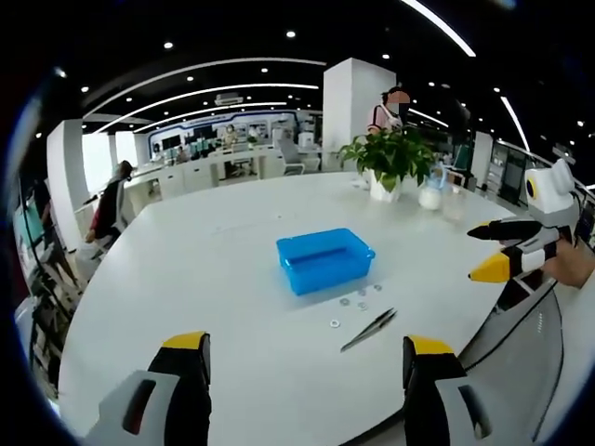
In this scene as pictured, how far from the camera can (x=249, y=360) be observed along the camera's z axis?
232mm

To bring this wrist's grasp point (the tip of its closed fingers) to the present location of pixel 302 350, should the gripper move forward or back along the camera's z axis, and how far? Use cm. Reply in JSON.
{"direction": "forward", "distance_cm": 13.4}

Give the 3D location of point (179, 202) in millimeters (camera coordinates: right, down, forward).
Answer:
(-636, -199, 812)

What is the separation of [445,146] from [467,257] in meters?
5.420

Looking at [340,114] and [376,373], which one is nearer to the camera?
[376,373]

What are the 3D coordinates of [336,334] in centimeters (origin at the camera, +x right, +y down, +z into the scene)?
(4.2, 14.0, 27.2)

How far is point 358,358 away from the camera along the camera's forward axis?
0.235 meters

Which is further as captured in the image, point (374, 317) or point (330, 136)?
point (330, 136)

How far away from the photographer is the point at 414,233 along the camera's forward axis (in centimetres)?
54.2

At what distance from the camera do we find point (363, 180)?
106.3 centimetres

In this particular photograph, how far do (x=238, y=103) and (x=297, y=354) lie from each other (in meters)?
5.303

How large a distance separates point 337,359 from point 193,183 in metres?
2.467

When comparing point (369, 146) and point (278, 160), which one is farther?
point (278, 160)

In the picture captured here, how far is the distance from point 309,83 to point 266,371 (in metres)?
5.132

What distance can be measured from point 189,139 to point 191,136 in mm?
115

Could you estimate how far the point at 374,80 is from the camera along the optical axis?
2.129 metres

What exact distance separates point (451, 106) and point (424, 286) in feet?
18.795

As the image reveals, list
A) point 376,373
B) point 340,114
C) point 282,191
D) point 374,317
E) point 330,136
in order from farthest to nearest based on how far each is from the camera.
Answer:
1. point 330,136
2. point 340,114
3. point 282,191
4. point 374,317
5. point 376,373

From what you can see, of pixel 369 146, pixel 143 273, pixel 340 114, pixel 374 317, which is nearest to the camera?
pixel 374 317

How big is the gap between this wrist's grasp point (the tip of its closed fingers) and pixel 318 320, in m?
0.194

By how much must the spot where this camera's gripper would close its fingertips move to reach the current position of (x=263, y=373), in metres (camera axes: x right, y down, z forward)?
(-0.063, 0.117, 0.099)

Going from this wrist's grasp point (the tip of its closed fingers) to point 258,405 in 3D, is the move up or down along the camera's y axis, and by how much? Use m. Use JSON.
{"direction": "down", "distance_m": 0.143}

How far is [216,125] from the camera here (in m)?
3.860

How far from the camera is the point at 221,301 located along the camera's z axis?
0.323 metres

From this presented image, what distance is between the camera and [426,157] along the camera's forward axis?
2.001ft

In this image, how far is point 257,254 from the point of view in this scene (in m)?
0.451

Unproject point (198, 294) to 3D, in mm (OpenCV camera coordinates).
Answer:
(-215, 102, 334)
